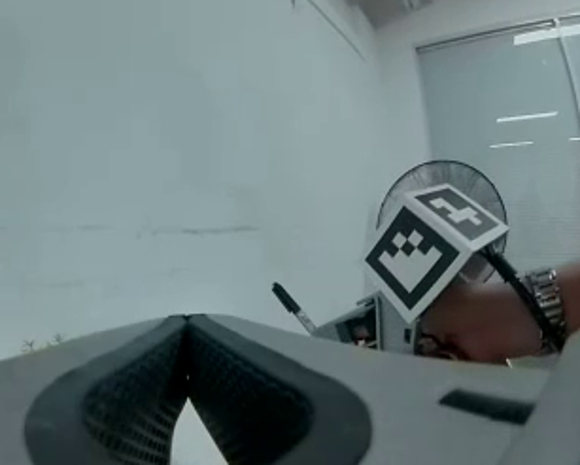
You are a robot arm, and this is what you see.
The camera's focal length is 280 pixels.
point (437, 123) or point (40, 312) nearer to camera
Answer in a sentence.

Point (40, 312) is closer.

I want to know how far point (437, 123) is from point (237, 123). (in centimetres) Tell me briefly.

Estimated: 200.3 cm.

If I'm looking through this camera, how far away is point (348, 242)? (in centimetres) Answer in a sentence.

I'd estimate 155.9 cm.

